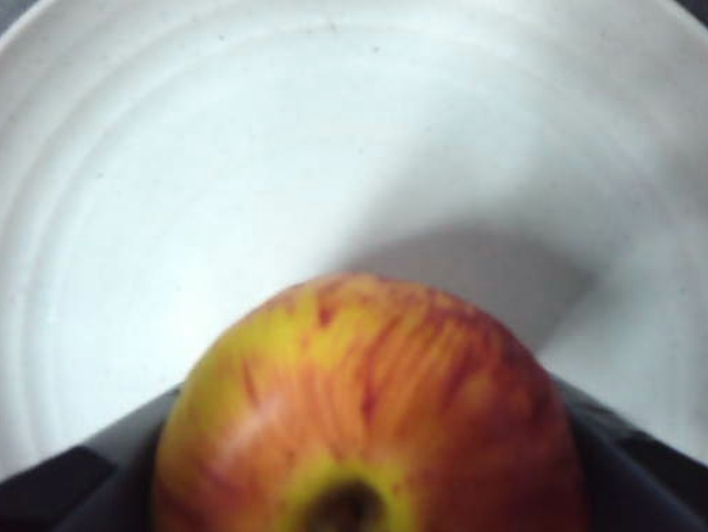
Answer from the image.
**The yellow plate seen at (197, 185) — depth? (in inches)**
5.8 inches

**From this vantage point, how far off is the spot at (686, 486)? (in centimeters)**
8.6 centimeters

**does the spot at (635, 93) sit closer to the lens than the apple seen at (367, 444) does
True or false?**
false

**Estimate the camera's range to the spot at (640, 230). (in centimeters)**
13.2 centimeters

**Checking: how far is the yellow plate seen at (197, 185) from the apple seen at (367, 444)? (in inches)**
3.4 inches

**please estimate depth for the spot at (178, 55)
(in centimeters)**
13.5 centimeters

